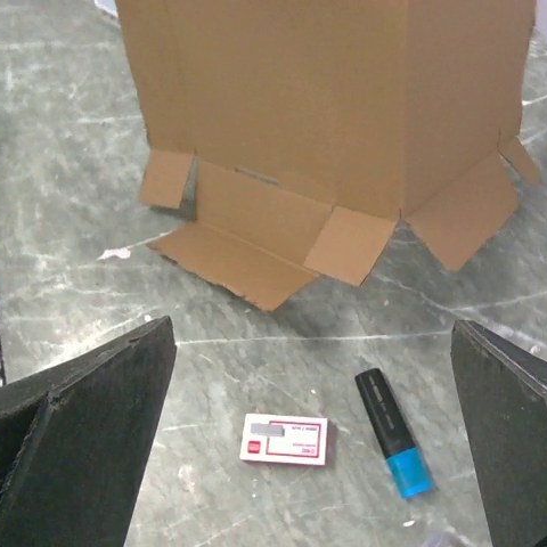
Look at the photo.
> Would a rightward motion of the gripper carry it away from the box at [341, 97]?
no
> For the box at [341, 97] to reach the location of the blue cap at [411, 478], what distances along the camera's left/right, up/down and forward/back are needed? In cm, please. No need to be exact.
6 centimeters right, 28 centimeters down, 4 centimeters forward
